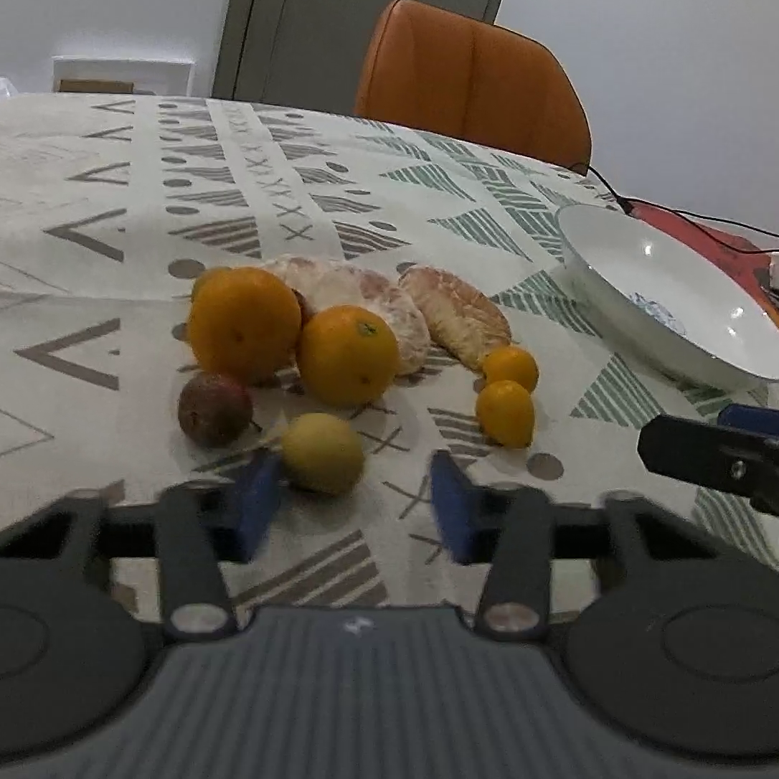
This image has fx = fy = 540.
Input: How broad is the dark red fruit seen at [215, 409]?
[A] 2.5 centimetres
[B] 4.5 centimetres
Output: A
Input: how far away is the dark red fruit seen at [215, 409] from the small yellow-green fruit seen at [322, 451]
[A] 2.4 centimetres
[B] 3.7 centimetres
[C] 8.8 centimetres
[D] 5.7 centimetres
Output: B
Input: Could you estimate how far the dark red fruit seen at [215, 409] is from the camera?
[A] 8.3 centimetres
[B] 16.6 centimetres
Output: B
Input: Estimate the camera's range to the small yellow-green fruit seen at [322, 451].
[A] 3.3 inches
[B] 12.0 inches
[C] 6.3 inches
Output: C
